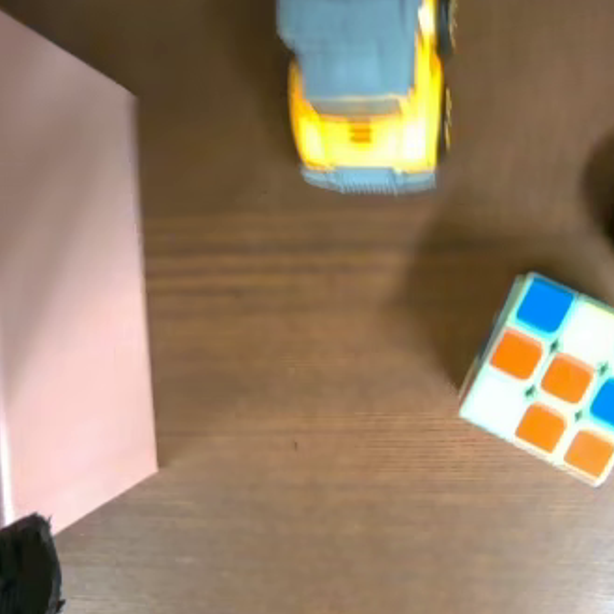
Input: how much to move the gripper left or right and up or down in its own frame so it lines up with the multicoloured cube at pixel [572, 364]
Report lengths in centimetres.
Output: right 7.7 centimetres / down 2.8 centimetres
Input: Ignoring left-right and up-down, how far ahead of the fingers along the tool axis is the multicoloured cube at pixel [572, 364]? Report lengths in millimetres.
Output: approximately 115 millimetres
